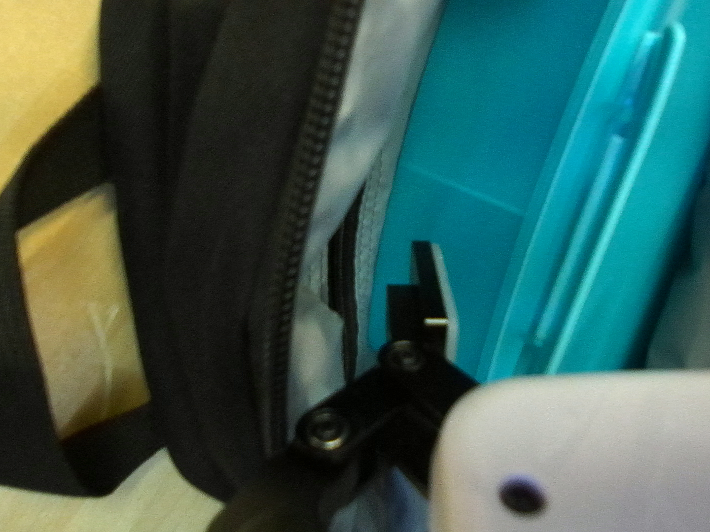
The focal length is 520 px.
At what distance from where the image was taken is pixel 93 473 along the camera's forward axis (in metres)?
0.17

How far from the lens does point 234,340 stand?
0.10 m

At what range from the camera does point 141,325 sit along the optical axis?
153 mm

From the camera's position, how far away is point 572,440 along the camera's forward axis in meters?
0.07

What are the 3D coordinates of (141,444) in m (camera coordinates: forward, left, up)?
(0.177, 0.071, -0.060)

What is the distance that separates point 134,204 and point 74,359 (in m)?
0.06

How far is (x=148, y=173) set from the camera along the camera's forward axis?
0.423 ft

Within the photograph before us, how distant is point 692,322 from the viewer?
210 mm

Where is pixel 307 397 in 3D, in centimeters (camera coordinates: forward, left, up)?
(11.7, 1.0, -2.9)

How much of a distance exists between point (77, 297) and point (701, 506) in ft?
0.50

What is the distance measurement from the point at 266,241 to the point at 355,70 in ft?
0.11

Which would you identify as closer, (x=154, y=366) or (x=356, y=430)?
(x=356, y=430)

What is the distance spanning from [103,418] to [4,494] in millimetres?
32

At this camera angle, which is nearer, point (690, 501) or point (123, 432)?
point (690, 501)

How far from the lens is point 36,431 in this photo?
0.13m

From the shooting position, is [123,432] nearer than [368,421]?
No

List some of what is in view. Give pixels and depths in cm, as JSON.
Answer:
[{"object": "zipper", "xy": [309, 177], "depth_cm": 8.4}]

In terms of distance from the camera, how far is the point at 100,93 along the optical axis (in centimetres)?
12.8
